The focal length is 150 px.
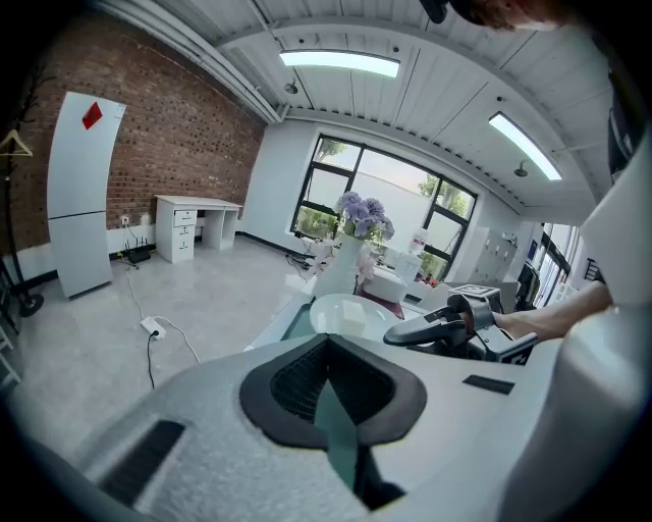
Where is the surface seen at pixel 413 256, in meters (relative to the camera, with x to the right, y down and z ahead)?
(1.429, -0.049, 2.341)

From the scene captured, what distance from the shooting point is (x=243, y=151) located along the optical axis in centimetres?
237.3

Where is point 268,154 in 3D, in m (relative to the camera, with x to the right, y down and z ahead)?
(-1.199, -2.182, 2.731)

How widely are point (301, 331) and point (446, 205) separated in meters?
3.660

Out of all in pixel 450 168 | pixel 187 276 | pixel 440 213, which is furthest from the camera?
pixel 440 213

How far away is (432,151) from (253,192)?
3.593m

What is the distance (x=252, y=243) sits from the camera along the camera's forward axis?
3.004 meters

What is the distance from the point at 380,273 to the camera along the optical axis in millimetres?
485

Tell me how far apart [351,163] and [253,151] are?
6.646 ft

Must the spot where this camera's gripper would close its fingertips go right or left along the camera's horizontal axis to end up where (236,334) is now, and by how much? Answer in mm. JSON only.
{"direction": "left", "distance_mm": 701}

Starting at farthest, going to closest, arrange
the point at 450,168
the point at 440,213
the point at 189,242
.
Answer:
the point at 440,213
the point at 450,168
the point at 189,242

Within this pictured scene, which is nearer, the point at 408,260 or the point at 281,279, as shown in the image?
the point at 281,279

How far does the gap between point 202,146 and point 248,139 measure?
1.022 metres

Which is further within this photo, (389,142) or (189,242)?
(389,142)

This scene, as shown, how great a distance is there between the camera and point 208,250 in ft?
6.741

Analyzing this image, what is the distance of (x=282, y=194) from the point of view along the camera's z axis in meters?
2.903

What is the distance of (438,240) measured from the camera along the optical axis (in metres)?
2.833

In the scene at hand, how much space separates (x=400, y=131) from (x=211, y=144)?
10.342ft

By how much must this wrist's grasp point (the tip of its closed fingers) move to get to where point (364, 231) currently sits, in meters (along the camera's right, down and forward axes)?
(0.068, -0.108, 0.189)

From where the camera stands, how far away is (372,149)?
8.554 ft

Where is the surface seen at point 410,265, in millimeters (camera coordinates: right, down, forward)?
(1398, 104, 2386)

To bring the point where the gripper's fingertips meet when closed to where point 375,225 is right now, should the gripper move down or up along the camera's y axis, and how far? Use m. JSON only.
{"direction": "up", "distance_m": 0.117}

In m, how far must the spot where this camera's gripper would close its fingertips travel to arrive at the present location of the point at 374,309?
0.187

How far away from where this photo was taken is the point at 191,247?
1605mm

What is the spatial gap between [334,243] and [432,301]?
3.450ft

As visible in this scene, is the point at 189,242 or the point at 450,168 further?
the point at 450,168

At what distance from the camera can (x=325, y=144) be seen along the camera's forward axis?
276.0cm
